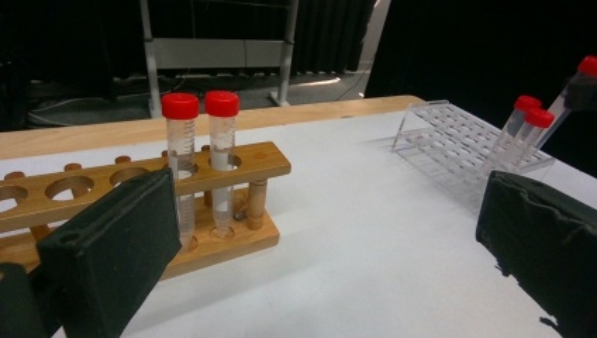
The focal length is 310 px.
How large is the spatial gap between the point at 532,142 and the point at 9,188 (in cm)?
40.1

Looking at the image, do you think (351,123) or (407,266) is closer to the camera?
(407,266)

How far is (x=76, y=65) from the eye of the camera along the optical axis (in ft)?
4.645

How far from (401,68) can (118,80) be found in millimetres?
1690

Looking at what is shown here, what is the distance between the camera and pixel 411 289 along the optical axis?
0.829 ft

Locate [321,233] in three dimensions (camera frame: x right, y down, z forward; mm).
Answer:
(22, 60, 289)

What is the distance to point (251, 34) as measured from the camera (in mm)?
2031

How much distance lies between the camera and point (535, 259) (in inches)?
2.70

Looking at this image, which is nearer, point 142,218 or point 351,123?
point 142,218

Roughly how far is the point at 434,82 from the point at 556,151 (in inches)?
23.31

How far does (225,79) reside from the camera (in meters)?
2.178

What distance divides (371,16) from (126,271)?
276.7 centimetres

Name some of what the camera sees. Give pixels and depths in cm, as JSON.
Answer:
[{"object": "wooden rack", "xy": [233, 175], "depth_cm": 20.4}]

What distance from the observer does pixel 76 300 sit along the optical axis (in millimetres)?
55

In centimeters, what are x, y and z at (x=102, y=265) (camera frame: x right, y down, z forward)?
(-3.7, 1.8, 5.7)

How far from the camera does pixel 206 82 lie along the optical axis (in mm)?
2074

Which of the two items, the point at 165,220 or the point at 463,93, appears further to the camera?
the point at 463,93

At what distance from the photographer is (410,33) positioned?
1.368 m
